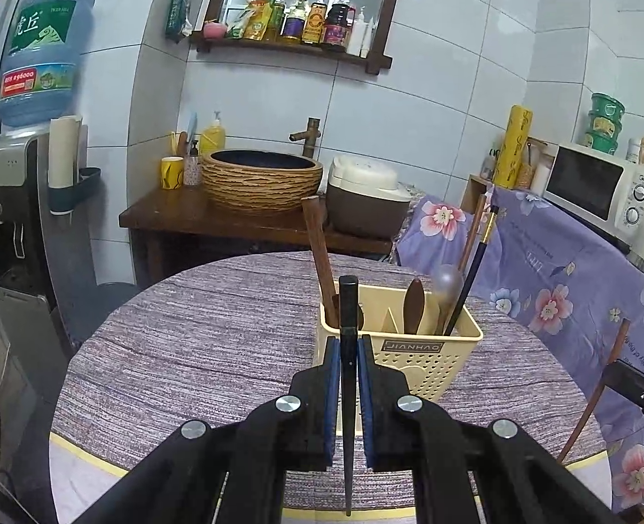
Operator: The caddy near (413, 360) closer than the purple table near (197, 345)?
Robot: Yes.
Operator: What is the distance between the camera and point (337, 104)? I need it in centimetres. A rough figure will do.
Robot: Around 109 cm.
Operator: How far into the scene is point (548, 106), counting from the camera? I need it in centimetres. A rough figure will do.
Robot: Around 94 cm.
